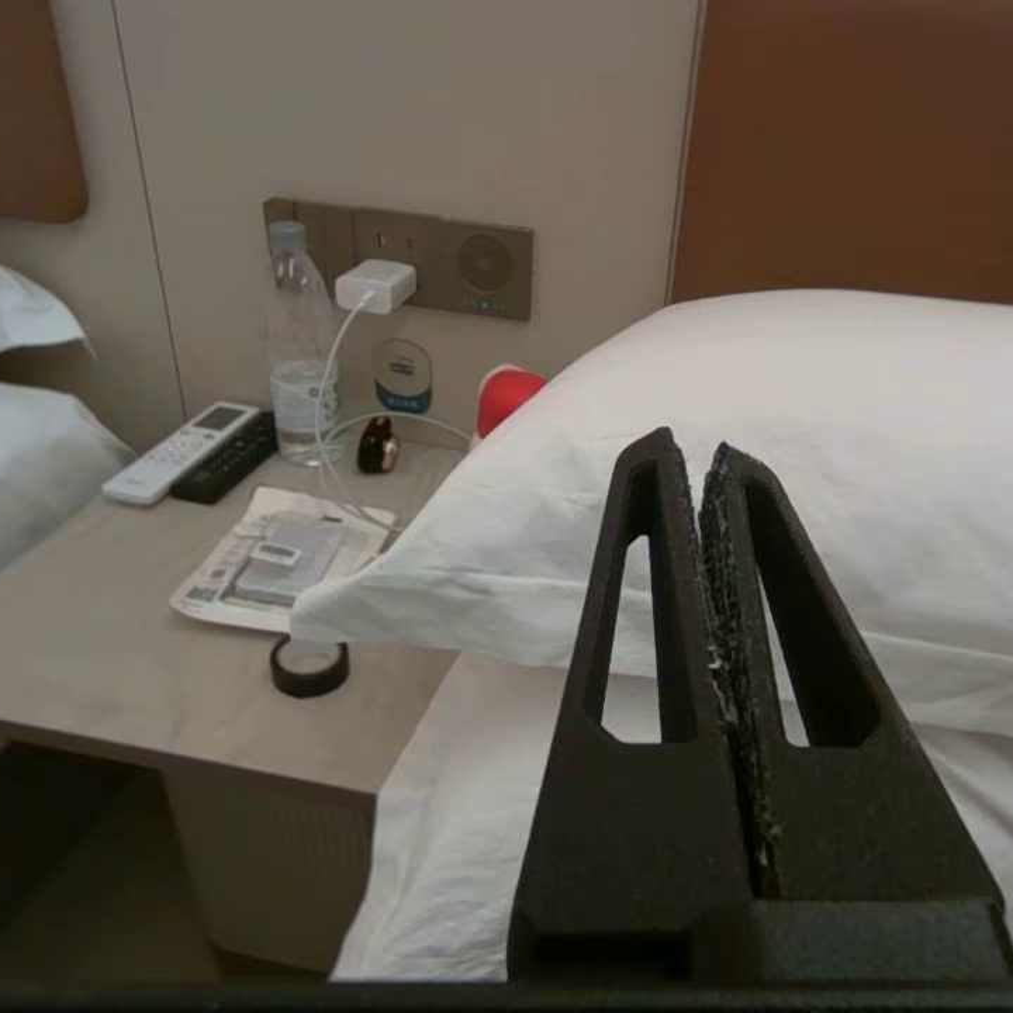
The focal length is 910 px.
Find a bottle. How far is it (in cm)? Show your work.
Position in the image: (301, 307)
Edge pixels: (298, 464), (305, 235)
Size in pixels = sqrt((305 - 298)^2 + (464 - 235)^2) = 229 px
Real size: about 23.8 cm
Distance from the camera = focal length * real size / size in pixels = 910 * 23.8 / 229 = 94.6 cm
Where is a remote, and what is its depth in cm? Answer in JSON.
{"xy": [145, 480], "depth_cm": 91.0}
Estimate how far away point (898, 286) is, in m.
0.819
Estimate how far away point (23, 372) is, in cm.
104.9
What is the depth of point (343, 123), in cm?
86.0
